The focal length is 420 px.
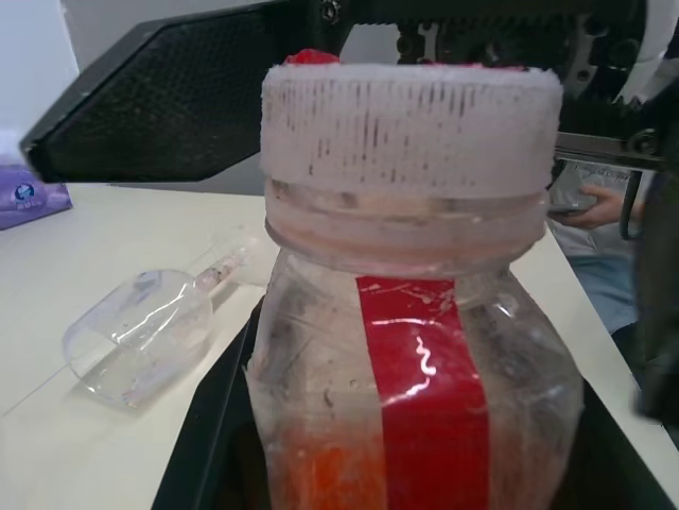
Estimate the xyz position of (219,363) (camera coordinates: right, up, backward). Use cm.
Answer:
(-2.0, -1.8, -7.0)

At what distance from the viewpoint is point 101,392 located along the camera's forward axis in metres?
0.271

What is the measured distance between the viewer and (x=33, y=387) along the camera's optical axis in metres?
0.281

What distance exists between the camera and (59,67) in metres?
0.724

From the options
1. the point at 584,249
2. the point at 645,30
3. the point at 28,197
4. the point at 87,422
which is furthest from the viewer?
the point at 584,249

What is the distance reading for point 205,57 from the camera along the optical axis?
69 millimetres

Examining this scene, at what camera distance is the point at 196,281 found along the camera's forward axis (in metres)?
0.344

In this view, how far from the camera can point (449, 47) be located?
9.7 cm

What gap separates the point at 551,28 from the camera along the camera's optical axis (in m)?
0.089

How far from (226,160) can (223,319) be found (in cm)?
28.1

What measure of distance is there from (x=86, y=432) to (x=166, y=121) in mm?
251

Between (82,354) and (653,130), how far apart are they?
31.1 cm

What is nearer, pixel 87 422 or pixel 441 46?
pixel 441 46

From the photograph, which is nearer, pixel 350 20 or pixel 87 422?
pixel 350 20

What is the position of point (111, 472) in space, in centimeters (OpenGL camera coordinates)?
(-12.2, -11.6, -22.3)

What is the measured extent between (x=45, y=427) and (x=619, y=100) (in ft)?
1.047

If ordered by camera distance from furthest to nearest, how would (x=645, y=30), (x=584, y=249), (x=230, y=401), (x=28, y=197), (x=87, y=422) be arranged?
(x=584, y=249) > (x=28, y=197) > (x=87, y=422) > (x=645, y=30) > (x=230, y=401)

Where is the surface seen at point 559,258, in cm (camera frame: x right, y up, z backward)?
(23.4, -0.2, -44.3)

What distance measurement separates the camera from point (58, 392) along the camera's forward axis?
10.86 inches

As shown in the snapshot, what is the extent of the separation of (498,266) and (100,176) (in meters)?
0.061

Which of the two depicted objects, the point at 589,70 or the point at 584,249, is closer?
the point at 589,70

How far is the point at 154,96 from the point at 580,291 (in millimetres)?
408

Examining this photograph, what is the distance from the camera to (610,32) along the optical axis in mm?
87
